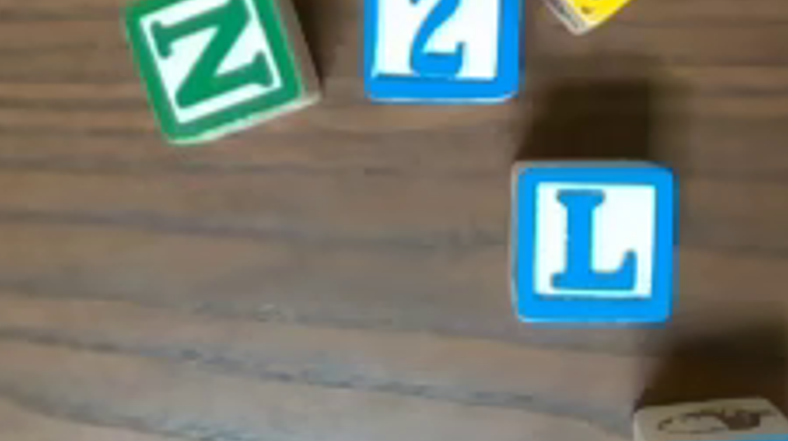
(1) Using pixel coordinates with the origin at the top-left corner, does the cube at (593, 208) have a smaller x value than the blue block at (446, 15)?
Solution: No.
(2) Would a block dropped immediately to the image-right of the cube at (593, 208) crowd the space between the cube at (593, 208) and the blue block at (446, 15)?
Solution: No.
(3) If the robot collected items in top-down order as shown in the photo, which of the cube at (593, 208) or the blue block at (446, 15) would be collected later?
Solution: The cube.
(4) Taking the top-left corner as the origin, which would have the maximum y pixel coordinate, the cube at (593, 208) or the blue block at (446, 15)?
Solution: The cube.
